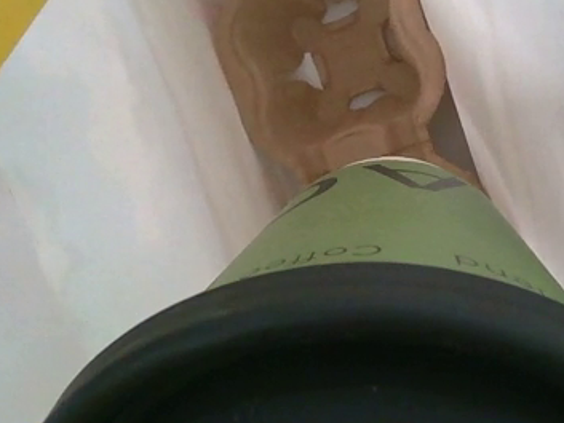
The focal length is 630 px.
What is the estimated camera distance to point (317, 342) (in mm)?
63

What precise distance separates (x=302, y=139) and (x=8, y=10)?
8.86 inches

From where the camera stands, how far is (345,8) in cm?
32.1

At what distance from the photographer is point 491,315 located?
2.32 inches

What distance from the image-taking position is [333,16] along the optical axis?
1.064 ft

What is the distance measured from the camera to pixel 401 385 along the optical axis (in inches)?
2.37

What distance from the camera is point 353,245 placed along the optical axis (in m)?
0.083

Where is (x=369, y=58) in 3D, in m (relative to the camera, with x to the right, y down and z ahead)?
(0.046, -0.079, 0.321)

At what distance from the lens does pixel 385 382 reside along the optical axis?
2.38 inches

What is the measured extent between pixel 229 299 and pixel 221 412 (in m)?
0.011

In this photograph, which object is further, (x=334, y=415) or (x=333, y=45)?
(x=333, y=45)

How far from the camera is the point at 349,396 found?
60mm

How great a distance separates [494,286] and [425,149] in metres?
0.242

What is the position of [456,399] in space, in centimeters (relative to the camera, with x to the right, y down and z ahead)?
(1.7, 1.8, 5.9)

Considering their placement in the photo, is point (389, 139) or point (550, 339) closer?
point (550, 339)

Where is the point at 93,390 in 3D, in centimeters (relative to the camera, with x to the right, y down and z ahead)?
(-1.9, 1.8, 6.6)

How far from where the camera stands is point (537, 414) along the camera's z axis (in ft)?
0.194

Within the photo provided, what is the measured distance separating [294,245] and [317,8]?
253 millimetres
